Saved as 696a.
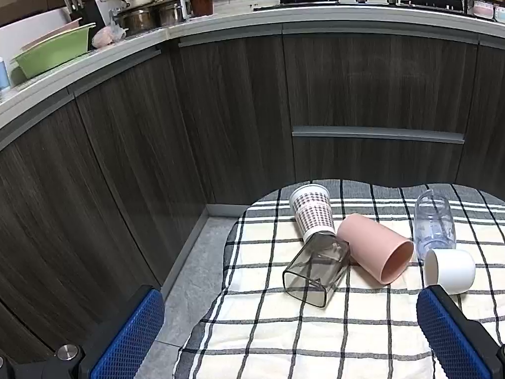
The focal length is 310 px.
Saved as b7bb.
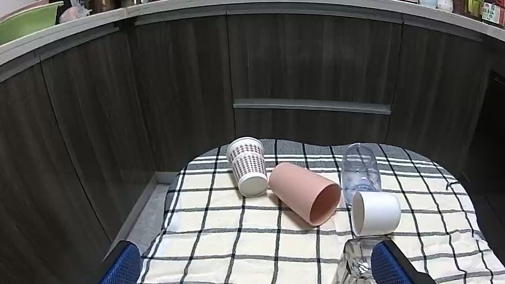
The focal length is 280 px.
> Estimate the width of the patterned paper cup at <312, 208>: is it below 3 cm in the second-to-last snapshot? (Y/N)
N
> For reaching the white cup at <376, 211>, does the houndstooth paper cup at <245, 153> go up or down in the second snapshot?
down
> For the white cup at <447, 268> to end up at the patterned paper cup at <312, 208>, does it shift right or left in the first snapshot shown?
left
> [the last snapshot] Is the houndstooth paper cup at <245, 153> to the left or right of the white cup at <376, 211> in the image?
left
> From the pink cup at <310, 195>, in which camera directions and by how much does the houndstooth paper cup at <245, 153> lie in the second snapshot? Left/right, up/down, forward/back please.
left 9.9 cm, then up 6.4 cm, then forward 9.9 cm
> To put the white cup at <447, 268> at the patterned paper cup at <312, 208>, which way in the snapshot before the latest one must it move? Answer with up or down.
up
